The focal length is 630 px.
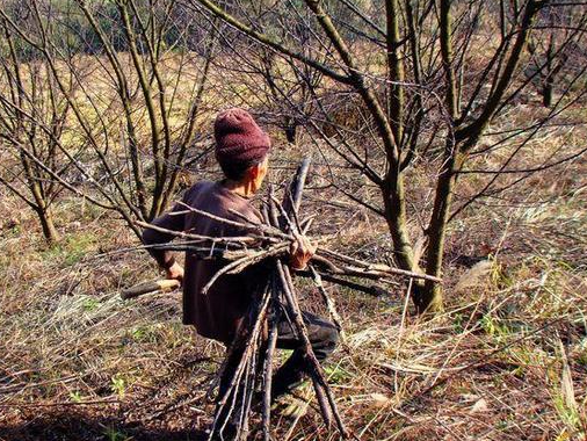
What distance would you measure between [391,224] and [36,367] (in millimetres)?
2182

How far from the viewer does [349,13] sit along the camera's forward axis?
781 cm

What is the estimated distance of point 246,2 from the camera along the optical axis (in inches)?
260

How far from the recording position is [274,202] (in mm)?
2461

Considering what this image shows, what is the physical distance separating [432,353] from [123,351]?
5.89ft

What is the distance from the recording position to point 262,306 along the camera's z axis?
234cm

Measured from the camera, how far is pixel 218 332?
8.22 feet

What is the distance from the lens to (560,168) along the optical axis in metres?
6.54

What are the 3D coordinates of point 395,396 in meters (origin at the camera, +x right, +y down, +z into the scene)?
(0.46, 0.80, 2.87)

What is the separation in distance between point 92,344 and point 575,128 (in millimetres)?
6427

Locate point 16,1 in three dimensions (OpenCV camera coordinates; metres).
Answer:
(-2.36, -1.86, 5.49)

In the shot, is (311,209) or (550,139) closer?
(311,209)

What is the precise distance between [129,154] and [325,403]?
296 centimetres

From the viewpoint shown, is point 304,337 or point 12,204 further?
point 12,204

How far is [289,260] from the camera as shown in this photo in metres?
2.33

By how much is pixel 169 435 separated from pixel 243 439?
588 mm

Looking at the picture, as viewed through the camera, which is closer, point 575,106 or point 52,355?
point 52,355

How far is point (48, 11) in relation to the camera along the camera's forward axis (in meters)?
4.89

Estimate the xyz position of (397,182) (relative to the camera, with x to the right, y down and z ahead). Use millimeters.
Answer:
(519, -188, 3161)

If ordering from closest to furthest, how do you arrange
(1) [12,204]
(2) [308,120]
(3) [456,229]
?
(2) [308,120] < (3) [456,229] < (1) [12,204]

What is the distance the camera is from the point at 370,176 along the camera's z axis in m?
3.24

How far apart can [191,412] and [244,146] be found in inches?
54.5

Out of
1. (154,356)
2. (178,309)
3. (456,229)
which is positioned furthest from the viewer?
(456,229)
